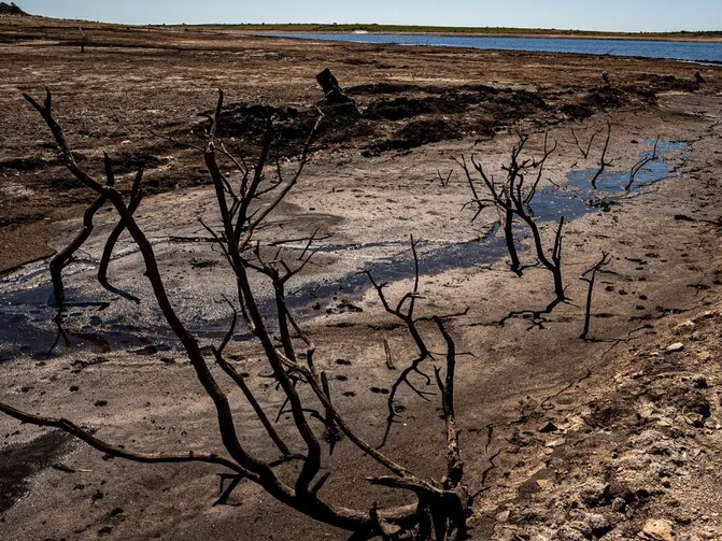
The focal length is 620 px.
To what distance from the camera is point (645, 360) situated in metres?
5.37

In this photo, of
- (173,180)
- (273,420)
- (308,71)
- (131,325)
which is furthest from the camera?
(308,71)

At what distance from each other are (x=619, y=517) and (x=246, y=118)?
13938mm

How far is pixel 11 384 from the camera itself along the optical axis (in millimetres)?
5895

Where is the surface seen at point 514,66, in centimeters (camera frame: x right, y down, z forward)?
(918, -1217, 3524)

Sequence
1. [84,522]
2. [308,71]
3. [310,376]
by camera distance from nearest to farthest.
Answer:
1. [310,376]
2. [84,522]
3. [308,71]

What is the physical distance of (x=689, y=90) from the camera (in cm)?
2861

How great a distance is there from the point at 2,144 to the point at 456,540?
42.0 ft

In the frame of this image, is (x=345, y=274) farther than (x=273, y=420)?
Yes

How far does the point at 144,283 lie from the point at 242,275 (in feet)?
18.3

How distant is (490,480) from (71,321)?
16.2 feet

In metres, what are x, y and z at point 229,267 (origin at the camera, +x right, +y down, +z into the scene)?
(-1.71, -0.06, 8.59)

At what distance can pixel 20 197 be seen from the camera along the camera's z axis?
10742mm

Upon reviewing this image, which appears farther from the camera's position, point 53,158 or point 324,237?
point 53,158

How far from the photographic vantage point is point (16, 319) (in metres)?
7.09

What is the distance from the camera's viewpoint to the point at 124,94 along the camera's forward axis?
742 inches

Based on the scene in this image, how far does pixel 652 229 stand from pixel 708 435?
6.44 m

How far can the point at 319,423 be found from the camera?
5.31 metres

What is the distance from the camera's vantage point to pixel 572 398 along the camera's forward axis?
16.9 ft

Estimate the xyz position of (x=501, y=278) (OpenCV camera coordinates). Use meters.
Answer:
(1.89, 0.10, 8.02)

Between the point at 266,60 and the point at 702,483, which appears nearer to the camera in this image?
the point at 702,483

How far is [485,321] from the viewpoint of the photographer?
6906 mm

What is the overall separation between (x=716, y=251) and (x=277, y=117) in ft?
36.4
